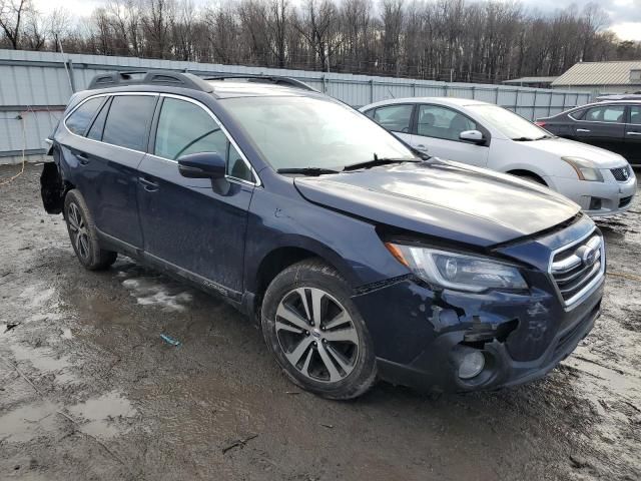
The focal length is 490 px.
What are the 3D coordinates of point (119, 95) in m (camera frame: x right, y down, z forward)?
(-1.75, -1.26, 4.29)

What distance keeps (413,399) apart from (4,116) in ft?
43.3

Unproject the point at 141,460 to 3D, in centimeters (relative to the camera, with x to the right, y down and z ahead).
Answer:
(-85, 105, 235)

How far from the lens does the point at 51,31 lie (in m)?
44.1

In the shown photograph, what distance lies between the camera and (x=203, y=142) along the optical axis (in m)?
3.34

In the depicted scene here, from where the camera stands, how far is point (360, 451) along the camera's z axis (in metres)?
2.41

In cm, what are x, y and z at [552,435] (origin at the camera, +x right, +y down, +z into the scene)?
(119, 100, 252)

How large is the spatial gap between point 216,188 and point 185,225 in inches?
17.5

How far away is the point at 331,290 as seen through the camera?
8.46 ft

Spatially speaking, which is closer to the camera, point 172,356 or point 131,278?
point 172,356

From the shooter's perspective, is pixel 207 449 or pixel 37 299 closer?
pixel 207 449

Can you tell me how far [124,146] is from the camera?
3.99 m

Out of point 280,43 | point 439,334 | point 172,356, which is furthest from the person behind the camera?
point 280,43

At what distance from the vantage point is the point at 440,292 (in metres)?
2.24

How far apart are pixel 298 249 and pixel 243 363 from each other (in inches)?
38.0

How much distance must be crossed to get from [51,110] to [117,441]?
13096 millimetres

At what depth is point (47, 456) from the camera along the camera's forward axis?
2381mm

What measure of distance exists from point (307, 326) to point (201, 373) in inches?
33.2

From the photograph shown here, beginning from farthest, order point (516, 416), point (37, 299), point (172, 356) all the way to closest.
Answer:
point (37, 299), point (172, 356), point (516, 416)

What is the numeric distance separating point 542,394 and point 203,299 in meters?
2.66

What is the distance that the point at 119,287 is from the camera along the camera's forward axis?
14.7ft

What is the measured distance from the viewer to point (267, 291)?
9.48 ft

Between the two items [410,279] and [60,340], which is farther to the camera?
[60,340]
